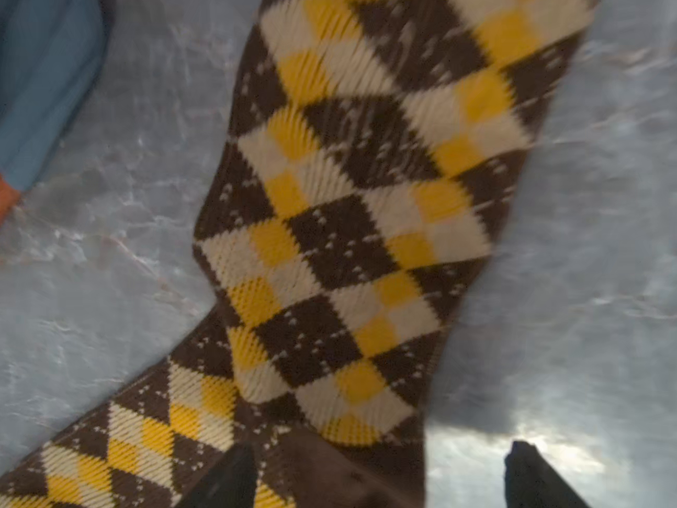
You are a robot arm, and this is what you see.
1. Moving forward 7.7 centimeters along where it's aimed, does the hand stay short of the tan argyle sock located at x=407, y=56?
No
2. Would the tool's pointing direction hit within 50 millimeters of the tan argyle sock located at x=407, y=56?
No
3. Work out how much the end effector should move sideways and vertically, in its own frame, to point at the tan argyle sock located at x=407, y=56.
Right: 0.9 centimeters and up: 9.2 centimeters
